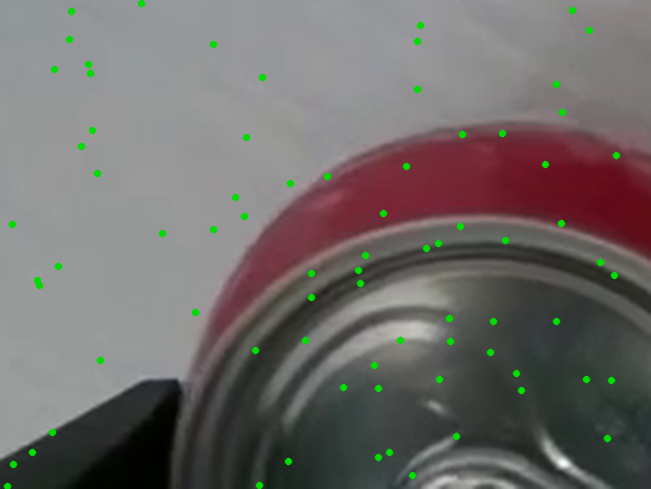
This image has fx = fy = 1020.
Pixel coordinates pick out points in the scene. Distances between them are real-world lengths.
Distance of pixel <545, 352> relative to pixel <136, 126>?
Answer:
15.4 cm
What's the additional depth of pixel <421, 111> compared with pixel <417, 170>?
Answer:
11.2 cm
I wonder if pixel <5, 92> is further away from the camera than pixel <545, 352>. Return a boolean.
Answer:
true
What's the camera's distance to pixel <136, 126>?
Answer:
22.3 cm
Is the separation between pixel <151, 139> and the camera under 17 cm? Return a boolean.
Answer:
false
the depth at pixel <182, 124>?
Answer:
22.0 cm
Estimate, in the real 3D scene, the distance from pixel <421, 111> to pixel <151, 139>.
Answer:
5.9 cm
